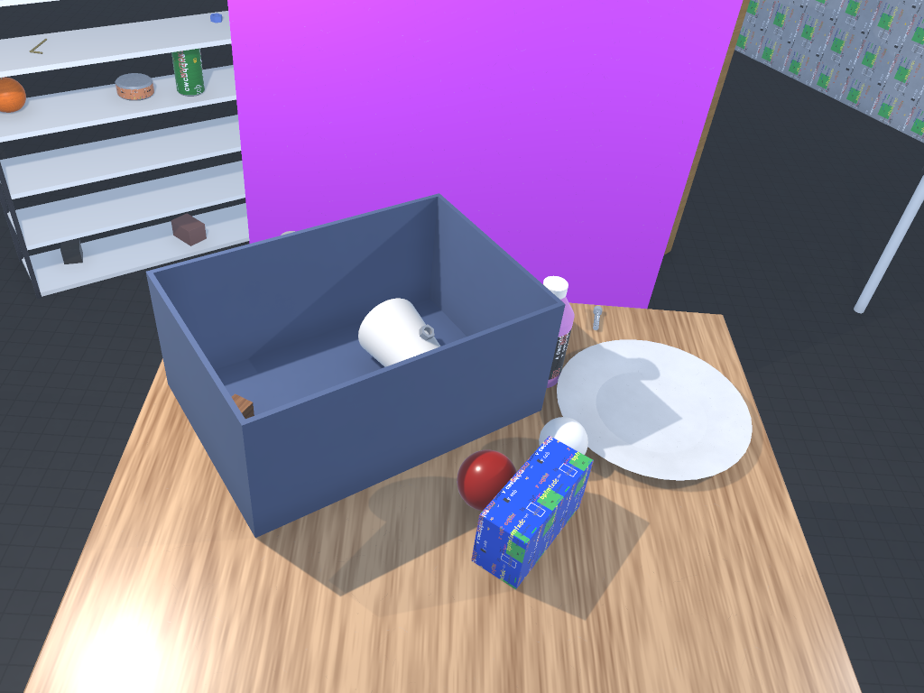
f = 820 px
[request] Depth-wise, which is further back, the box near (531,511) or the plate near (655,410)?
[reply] The plate
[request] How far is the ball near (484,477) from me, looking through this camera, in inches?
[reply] 33.9 inches
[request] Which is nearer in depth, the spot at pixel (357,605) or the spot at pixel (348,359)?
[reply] The spot at pixel (357,605)
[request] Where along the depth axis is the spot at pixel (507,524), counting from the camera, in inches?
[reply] 31.3 inches
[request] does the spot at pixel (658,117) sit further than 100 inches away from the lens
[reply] No
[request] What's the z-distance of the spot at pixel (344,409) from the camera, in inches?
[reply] 31.8 inches
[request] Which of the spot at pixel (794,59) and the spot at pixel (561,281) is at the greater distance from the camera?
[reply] The spot at pixel (794,59)
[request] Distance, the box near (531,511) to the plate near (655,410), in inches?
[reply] 12.0 inches
